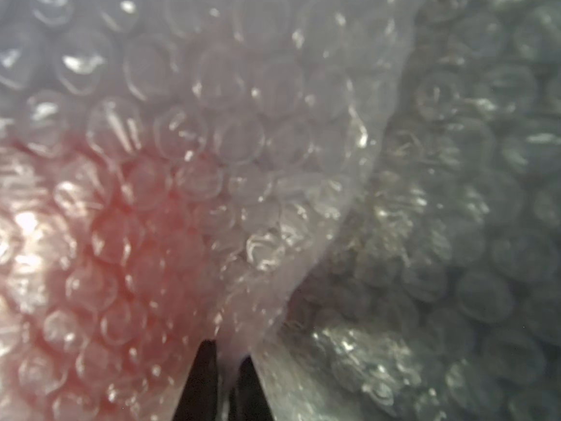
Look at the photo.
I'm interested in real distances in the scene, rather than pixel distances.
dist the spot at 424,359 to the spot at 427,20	7.8 centimeters.
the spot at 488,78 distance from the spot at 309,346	8.5 centimeters.
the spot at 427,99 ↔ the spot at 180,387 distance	11.0 centimeters.
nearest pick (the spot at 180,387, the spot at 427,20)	The spot at 427,20.
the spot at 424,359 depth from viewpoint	10.0 centimeters.
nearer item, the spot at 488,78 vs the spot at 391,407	The spot at 488,78.
